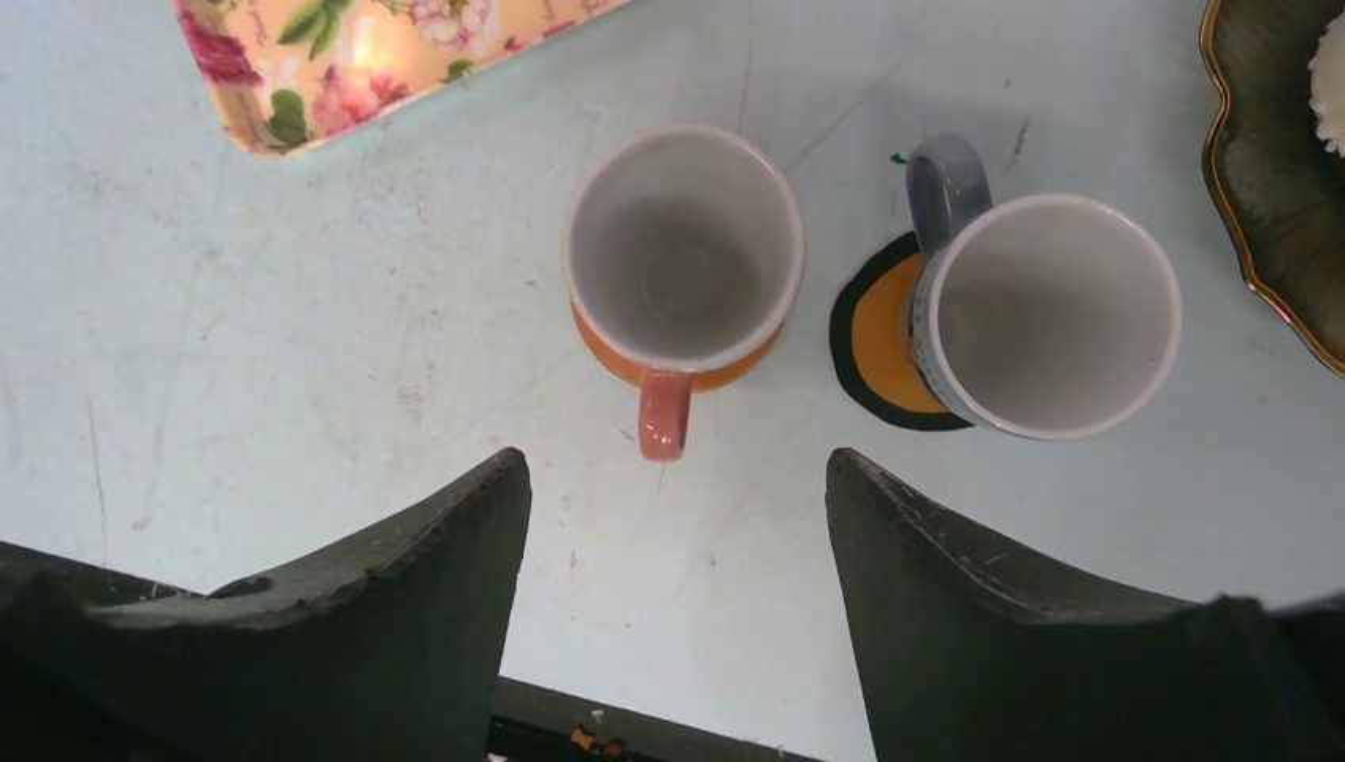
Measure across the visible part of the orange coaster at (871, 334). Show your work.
Actual size: about 7.0 cm
Edge pixels: (866, 265), (911, 429)
Size in the image = sqrt((911 - 866)^2 + (429 - 265)^2) = 170 px
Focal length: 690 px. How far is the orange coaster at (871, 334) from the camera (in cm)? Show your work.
Distance = focal length * actual size / size in the image = 690 * 7.0 / 170 = 28.4 cm
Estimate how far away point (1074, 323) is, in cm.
22.7
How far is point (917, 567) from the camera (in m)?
0.090
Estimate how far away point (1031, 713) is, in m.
0.062
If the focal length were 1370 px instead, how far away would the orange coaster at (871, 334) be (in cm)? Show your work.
Distance = focal length * actual size / size in the image = 1370 * 7.0 / 170 = 56.4 cm
